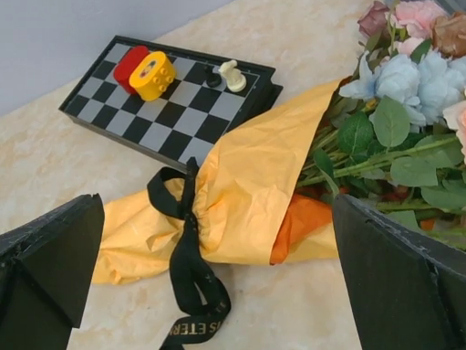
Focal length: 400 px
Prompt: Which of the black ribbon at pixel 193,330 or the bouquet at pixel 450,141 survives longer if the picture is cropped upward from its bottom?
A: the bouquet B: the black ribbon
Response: A

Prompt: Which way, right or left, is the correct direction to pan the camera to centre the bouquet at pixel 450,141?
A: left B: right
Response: B

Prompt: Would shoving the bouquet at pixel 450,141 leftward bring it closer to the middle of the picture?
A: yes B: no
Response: A

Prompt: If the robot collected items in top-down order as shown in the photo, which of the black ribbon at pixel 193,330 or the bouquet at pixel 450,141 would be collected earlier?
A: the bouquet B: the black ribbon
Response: A

